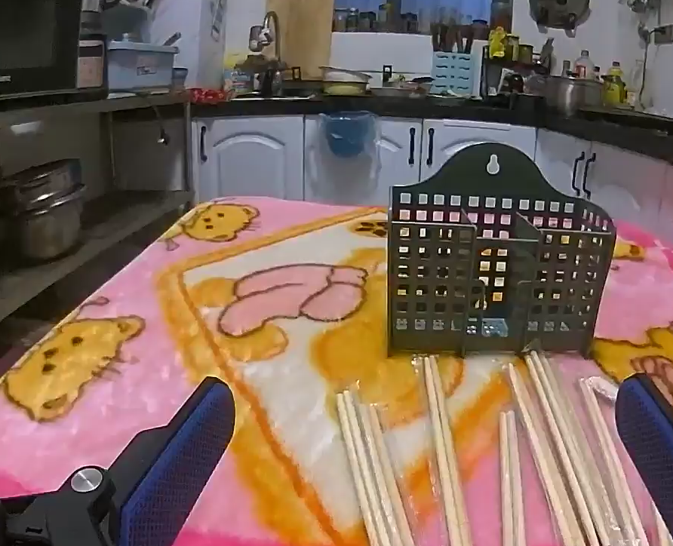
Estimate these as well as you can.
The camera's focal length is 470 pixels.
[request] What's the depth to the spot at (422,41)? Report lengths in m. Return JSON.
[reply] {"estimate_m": 1.93}
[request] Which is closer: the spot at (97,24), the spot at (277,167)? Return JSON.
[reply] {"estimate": "spot at (97,24)"}
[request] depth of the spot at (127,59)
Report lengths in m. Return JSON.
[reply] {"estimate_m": 1.21}
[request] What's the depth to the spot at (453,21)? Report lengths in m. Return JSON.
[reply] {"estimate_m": 1.92}
